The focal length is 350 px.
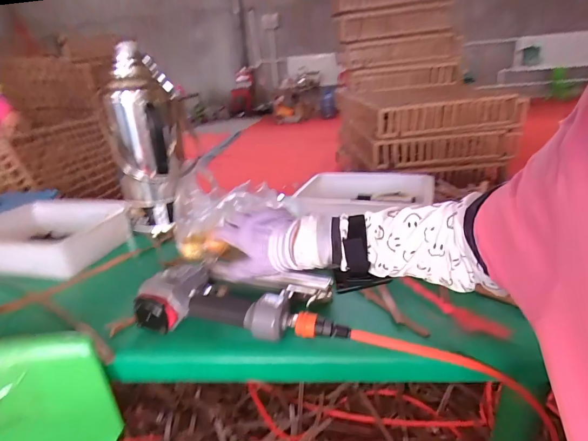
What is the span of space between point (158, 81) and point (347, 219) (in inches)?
21.40

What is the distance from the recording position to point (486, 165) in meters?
1.741

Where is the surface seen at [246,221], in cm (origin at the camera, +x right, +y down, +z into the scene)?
(-6.1, 0.1, 45.2)

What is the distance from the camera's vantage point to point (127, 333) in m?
0.470

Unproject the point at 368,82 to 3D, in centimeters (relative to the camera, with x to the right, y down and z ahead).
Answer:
(43.4, -80.1, 204.5)

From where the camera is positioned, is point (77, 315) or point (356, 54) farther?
point (356, 54)

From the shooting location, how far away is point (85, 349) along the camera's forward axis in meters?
0.420

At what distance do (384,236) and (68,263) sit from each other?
0.556 metres

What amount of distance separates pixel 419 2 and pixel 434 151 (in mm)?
704

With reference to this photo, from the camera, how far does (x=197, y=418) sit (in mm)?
869

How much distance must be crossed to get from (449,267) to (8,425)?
526 millimetres

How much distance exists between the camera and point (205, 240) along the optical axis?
65.5 cm

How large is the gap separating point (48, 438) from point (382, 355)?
1.382 ft

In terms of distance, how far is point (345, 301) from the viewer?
504 mm

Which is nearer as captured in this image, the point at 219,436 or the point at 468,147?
the point at 219,436

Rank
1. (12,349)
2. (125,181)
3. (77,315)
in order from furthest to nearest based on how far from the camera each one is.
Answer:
1. (125,181)
2. (77,315)
3. (12,349)

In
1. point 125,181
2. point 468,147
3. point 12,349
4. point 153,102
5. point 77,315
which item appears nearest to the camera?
point 12,349

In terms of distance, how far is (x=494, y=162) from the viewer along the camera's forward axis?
1.738 meters

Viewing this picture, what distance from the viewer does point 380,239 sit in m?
0.374

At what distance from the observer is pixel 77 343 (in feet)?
1.377

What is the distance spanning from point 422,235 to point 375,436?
664 millimetres

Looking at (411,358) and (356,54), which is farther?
(356,54)

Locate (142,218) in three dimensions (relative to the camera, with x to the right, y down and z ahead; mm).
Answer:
(-328, -4, 766)
